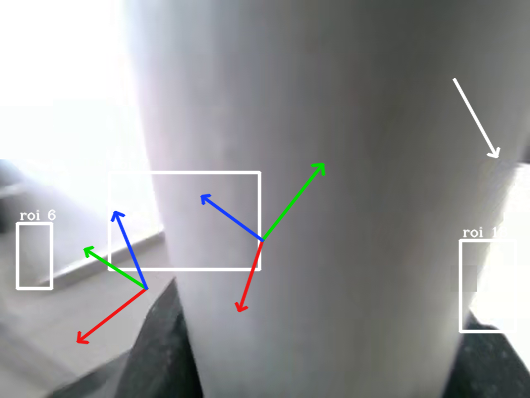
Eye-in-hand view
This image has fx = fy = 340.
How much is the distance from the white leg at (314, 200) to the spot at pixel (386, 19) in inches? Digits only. 1
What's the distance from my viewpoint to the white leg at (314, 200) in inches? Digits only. 2
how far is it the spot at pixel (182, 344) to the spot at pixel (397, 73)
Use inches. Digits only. 2
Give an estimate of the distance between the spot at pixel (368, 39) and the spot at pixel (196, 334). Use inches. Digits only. 2
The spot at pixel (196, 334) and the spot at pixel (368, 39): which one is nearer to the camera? spot at pixel (368, 39)
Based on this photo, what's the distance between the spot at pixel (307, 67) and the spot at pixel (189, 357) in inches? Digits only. 2
